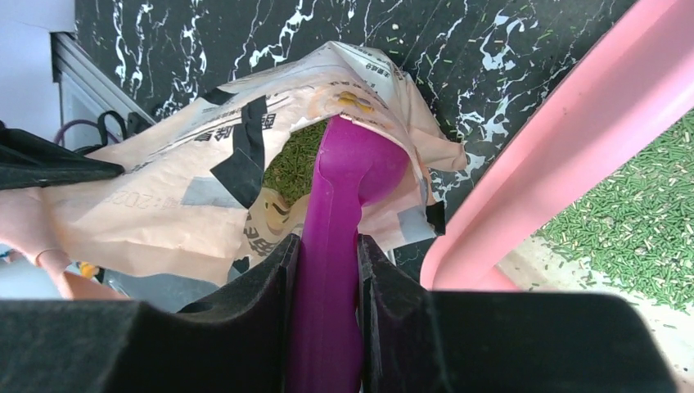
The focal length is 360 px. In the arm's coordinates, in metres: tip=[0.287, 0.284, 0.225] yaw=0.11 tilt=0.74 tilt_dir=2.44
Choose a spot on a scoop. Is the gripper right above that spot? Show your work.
Scoop: at (362, 161)
Where the gripper would land: (375, 209)
Error right in the image: about -0.001 m
Error up in the image: about 0.027 m
Image right, in the arm's axes = (cos(yaw), sin(yaw)) = (cos(0.11), sin(0.11)) = (0.994, 0.110)
Image up, in the arm's axes = (-sin(yaw), cos(yaw)) = (-0.110, 0.994)
Move = error right * image right + error up * image up = -0.001 * (0.994, 0.110) + 0.027 * (-0.110, 0.994) = (-0.004, 0.027) m
New position = tip + move = (0.287, 0.284) + (-0.004, 0.027) = (0.283, 0.311) m
Distance to move = sqrt((-0.004)^2 + 0.027^2) = 0.027 m
Lined up (within 0.02 m)? 0.027 >= 0.02, so no
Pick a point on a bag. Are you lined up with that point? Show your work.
Bag: at (184, 216)
Where the gripper would land: (375, 209)
Error right in the image: about -0.062 m
Error up in the image: about 0.007 m
Image right, in the arm's axes = (cos(yaw), sin(yaw)) = (cos(0.11), sin(0.11)) = (0.994, 0.110)
Image up, in the arm's axes = (-sin(yaw), cos(yaw)) = (-0.110, 0.994)
Move = error right * image right + error up * image up = -0.062 * (0.994, 0.110) + 0.007 * (-0.110, 0.994) = (-0.062, 0.000) m
New position = tip + move = (0.287, 0.284) + (-0.062, 0.000) = (0.225, 0.284) m
Distance to move = sqrt((-0.062)^2 + 0.000^2) = 0.062 m
Lined up (within 0.02 m)? 0.062 >= 0.02, so no
